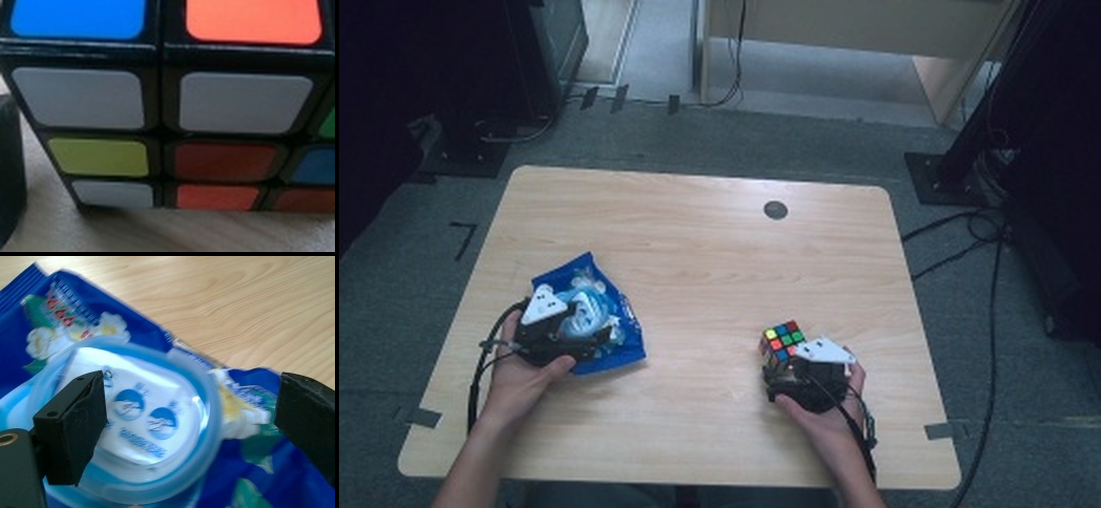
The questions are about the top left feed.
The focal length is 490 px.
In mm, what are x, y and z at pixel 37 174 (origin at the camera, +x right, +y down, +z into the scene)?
(-28, 10, 106)

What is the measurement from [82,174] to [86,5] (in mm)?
33

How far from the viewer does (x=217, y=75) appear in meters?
0.049

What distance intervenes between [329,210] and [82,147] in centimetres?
5.7

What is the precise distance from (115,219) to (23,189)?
0.066 feet

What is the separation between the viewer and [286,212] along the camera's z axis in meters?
0.102

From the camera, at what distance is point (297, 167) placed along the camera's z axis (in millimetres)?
70

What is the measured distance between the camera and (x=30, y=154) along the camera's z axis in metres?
0.105

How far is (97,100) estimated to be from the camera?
0.179 feet

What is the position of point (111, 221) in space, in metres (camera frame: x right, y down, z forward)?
(-0.012, 0.019, 0.102)

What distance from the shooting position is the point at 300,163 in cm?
6.9

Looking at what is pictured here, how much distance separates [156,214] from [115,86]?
56 mm

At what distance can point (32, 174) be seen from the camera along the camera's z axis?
0.106 m

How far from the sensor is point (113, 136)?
63mm

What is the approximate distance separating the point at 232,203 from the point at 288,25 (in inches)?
2.13

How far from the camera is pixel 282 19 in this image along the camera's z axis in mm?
48

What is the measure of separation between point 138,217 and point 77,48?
61mm

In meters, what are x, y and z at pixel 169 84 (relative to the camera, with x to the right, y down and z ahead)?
(0.000, -0.004, 0.051)
